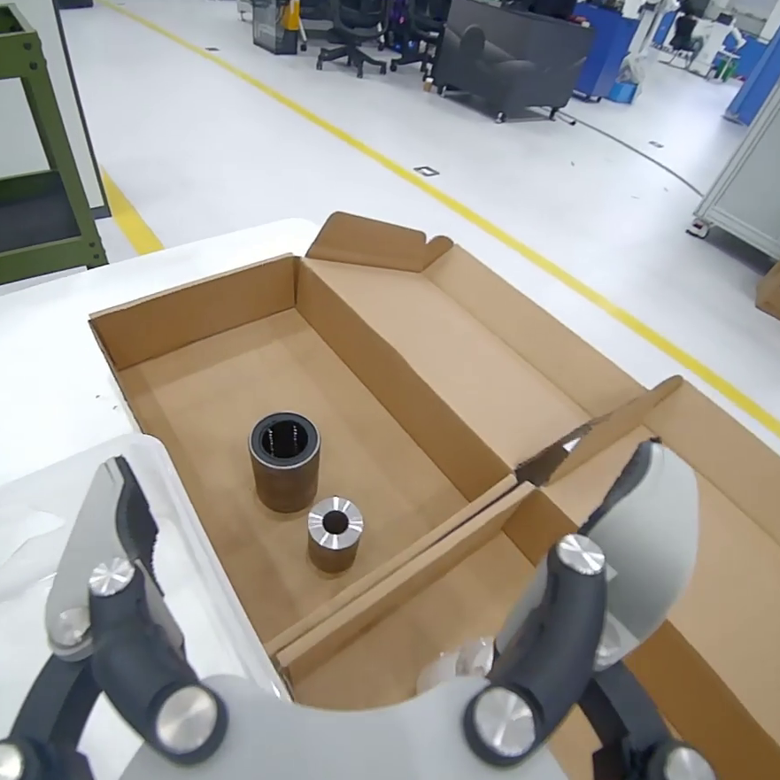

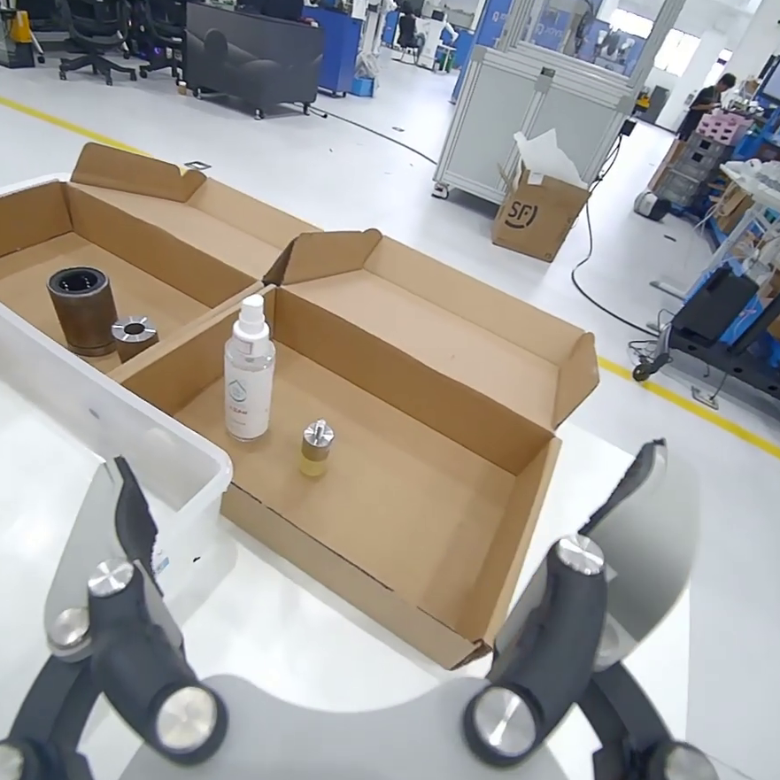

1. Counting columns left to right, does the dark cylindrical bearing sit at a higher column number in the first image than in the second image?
Yes
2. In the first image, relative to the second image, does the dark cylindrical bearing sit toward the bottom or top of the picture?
Bottom
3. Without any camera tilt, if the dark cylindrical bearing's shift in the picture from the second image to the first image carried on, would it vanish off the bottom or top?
Bottom
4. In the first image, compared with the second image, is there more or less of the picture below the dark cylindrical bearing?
Less
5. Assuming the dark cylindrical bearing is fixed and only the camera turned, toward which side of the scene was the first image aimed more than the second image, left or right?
Left
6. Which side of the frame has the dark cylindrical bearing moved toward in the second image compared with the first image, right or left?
Left
